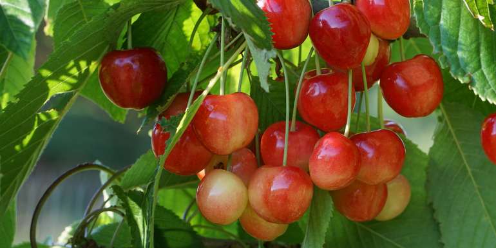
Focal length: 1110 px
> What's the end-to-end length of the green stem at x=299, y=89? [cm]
3.1
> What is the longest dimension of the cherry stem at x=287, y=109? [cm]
4.1
